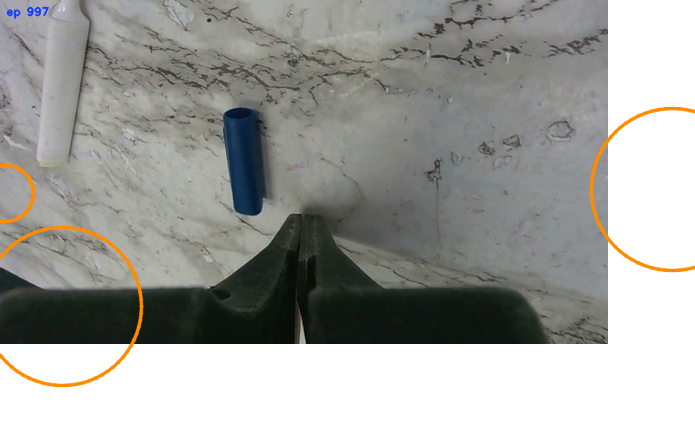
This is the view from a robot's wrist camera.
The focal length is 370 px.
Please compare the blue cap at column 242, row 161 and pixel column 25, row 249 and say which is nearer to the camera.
blue cap at column 242, row 161
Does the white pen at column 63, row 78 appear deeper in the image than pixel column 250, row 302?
Yes
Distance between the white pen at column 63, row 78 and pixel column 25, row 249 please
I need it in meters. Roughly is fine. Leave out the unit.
0.22
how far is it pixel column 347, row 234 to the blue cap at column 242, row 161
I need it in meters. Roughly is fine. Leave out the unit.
0.05
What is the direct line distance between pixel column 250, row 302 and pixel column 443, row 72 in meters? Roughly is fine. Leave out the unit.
0.09
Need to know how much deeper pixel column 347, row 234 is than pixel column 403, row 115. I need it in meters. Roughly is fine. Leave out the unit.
0.04
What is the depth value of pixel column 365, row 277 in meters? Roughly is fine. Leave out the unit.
0.08
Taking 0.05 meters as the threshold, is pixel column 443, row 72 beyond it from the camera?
Yes
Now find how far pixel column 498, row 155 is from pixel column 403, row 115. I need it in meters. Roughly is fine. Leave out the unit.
0.03
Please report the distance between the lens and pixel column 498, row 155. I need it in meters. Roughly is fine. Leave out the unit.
0.11
